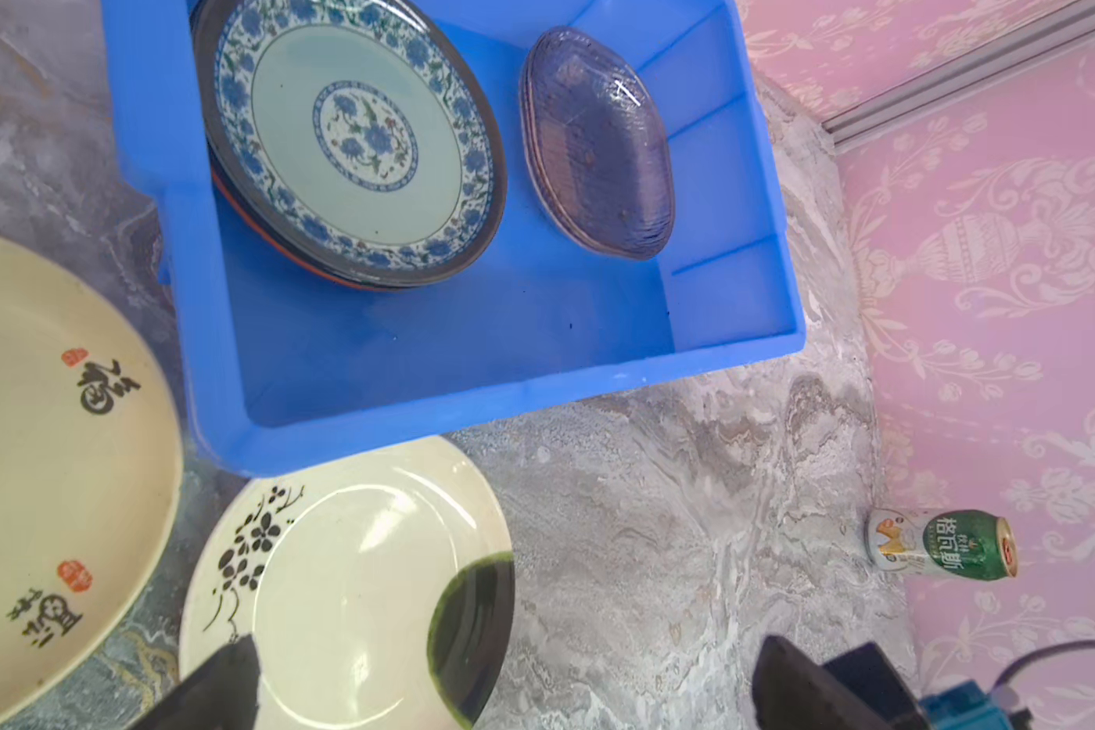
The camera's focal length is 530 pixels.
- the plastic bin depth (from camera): 24.8 cm
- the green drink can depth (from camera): 51.7 cm
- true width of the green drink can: 6.0 cm
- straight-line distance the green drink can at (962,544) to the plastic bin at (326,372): 61.9 cm
